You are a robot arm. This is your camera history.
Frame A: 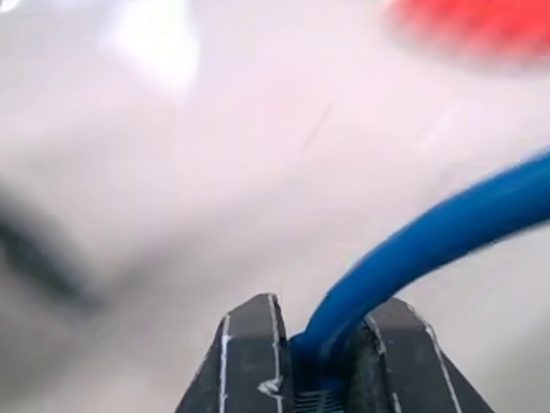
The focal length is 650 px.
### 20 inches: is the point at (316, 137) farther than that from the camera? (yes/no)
No

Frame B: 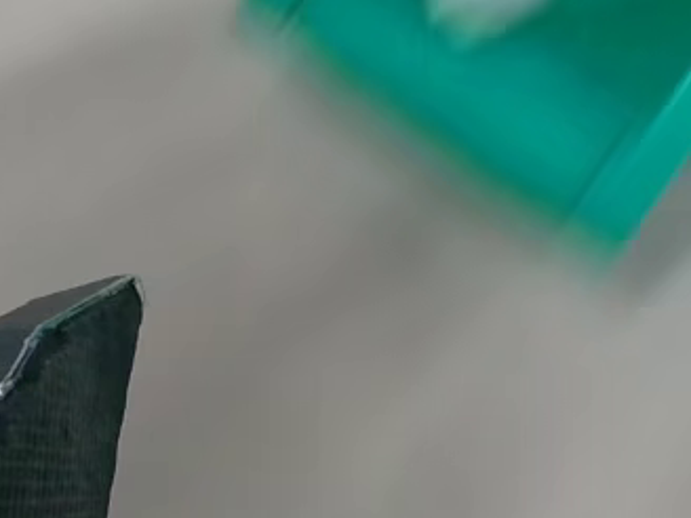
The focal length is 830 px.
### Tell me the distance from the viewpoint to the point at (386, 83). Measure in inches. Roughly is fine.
About 9 inches

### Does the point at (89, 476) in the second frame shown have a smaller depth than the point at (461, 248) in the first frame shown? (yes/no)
No

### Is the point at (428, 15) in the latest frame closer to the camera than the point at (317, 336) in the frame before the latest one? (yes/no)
No

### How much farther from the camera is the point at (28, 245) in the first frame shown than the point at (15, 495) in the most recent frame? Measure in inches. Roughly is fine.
6 inches

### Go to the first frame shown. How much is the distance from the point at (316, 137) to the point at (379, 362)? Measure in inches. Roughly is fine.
About 12 inches

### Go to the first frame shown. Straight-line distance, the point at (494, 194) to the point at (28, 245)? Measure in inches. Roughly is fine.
About 7 inches

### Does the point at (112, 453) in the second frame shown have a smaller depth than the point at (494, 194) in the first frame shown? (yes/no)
No

